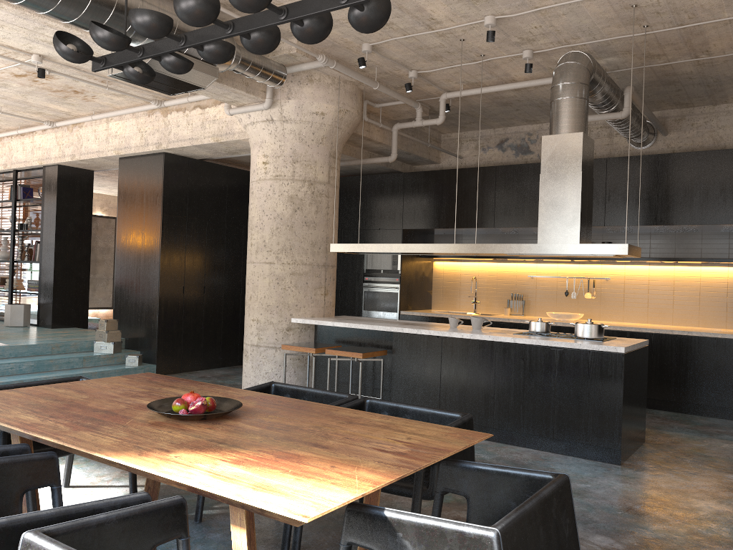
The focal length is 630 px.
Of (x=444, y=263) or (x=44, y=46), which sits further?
(x=444, y=263)

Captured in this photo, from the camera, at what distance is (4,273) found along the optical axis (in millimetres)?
11953

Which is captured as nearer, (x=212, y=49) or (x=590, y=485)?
(x=212, y=49)

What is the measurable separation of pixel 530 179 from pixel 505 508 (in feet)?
21.4

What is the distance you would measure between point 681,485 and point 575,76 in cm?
350

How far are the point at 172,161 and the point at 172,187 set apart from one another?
1.18 feet

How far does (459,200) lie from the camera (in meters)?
8.95

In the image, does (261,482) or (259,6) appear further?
(259,6)

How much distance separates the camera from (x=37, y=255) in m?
10.7

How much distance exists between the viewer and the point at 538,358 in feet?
17.9

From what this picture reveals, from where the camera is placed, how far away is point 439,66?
704 cm

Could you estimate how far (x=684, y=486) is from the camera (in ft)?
15.1

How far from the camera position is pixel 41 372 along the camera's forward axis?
7577mm

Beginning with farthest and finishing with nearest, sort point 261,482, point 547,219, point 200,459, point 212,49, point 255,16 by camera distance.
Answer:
point 547,219 → point 212,49 → point 255,16 → point 200,459 → point 261,482

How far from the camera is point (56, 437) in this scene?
2500 mm

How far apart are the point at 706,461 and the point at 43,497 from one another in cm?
504

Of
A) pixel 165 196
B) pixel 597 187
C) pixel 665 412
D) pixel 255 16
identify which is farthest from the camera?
pixel 165 196

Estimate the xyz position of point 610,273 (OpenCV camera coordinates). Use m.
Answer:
(3.37, -0.01, 8.76)

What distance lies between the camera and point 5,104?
889cm

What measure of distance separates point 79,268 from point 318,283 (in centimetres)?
504

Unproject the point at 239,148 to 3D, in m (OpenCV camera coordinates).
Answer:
(-1.63, -1.62, 8.13)

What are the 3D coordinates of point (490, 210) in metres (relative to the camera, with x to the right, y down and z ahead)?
(1.70, -0.88, 8.69)

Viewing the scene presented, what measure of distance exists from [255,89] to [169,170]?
2438 mm
